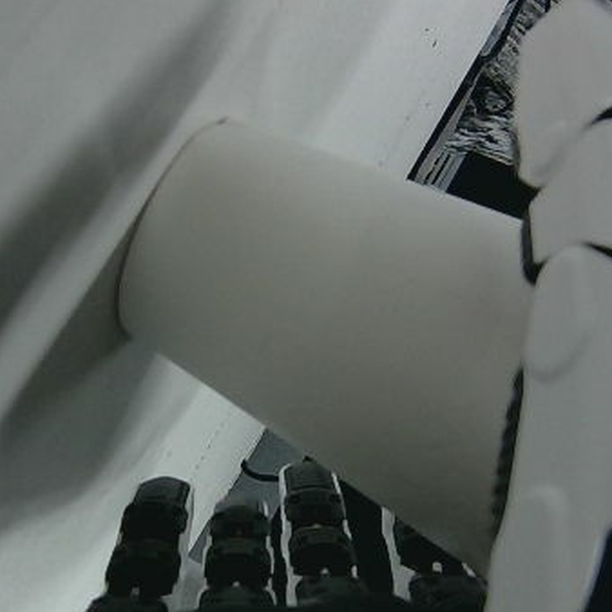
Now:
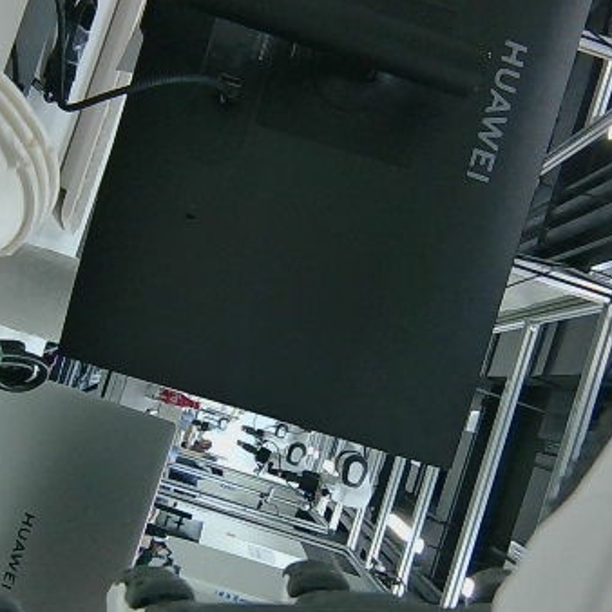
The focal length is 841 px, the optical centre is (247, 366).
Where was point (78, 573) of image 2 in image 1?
out of view
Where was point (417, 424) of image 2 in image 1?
out of view
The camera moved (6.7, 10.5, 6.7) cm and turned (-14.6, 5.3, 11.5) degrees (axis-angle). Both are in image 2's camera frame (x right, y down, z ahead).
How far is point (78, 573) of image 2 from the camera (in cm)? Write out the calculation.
Same point in image 1: out of view, so can't triangulate
Depth: about 74.7 cm
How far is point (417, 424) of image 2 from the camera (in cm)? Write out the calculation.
Same point in image 1: out of view, so can't triangulate
Depth: about 63.4 cm
